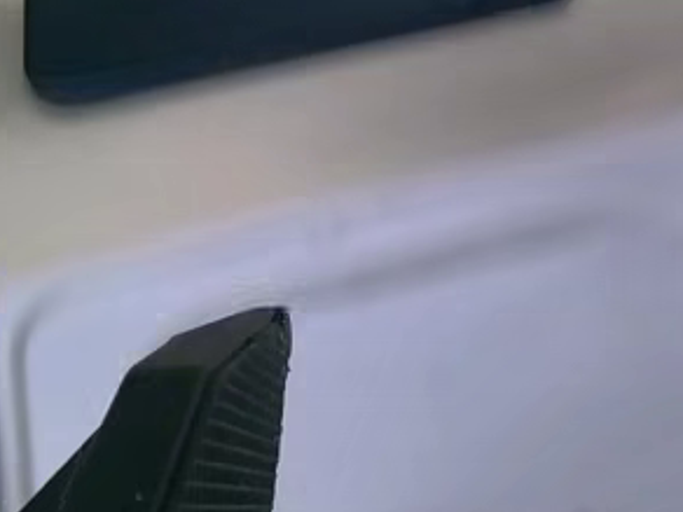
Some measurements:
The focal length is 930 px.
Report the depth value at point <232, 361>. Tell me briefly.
From the viewpoint of this photo, point <232, 361> is 82 mm away.
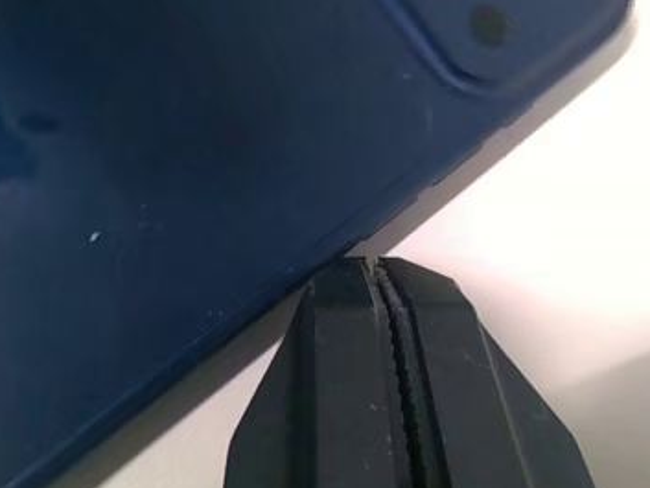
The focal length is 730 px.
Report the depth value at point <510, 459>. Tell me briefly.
From the viewpoint of this photo, point <510, 459> is 62 mm away.
